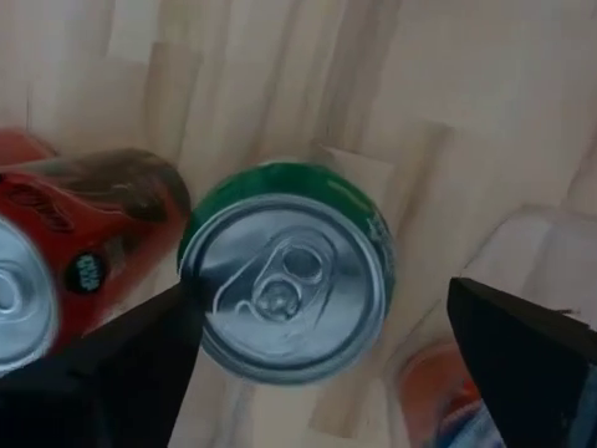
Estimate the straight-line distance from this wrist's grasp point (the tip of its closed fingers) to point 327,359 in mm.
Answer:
17

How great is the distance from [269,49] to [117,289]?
0.139 meters

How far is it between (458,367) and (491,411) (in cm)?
12.7

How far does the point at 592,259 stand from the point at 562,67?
0.106 metres

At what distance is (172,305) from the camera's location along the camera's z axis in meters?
0.086

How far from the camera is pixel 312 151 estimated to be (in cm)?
21.7

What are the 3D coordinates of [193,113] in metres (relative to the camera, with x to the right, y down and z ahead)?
(-0.056, -0.059, 0.214)

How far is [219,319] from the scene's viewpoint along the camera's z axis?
10.8 cm

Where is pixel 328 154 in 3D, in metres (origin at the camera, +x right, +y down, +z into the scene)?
(0.016, -0.037, 0.217)

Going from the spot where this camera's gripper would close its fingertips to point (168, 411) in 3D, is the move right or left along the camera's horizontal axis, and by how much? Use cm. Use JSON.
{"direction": "left", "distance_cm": 3.4}

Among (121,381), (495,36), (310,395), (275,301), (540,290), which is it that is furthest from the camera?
(310,395)

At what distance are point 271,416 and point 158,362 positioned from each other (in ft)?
0.681

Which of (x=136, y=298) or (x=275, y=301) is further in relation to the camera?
(x=136, y=298)

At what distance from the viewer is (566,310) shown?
0.774 feet

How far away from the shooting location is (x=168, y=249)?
19.0 centimetres

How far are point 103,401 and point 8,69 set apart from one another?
226 millimetres

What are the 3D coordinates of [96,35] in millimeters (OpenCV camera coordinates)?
(-105, -98, 205)

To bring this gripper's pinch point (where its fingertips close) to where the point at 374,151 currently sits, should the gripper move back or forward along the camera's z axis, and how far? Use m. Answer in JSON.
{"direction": "forward", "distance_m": 0.107}

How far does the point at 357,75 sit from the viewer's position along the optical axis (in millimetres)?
207

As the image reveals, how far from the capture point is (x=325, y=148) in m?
0.217

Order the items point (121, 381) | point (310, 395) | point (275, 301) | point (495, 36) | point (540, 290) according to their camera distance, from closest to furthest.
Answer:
1. point (121, 381)
2. point (275, 301)
3. point (495, 36)
4. point (540, 290)
5. point (310, 395)

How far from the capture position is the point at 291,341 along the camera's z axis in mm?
109

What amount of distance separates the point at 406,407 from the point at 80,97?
0.245 meters

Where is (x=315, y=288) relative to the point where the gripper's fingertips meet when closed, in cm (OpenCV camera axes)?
(-0.2, -0.3, -0.4)

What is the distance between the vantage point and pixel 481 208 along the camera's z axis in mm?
222

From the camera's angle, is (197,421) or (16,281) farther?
(197,421)

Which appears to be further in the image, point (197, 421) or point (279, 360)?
point (197, 421)
